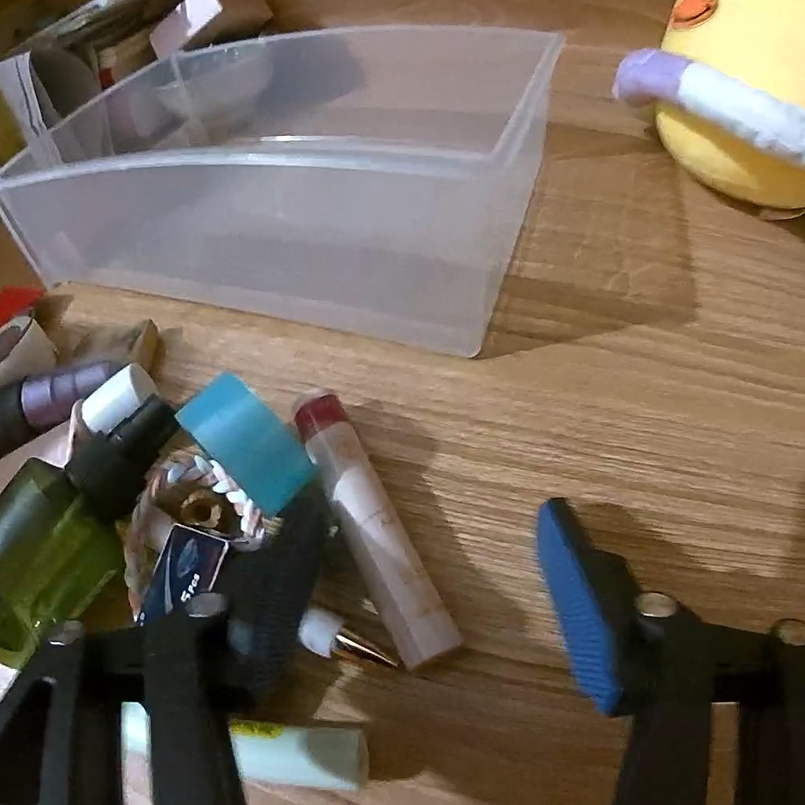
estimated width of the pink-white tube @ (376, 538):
15 mm
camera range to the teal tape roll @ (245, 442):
112 mm
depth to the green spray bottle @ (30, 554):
93 mm
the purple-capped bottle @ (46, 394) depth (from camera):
142 mm
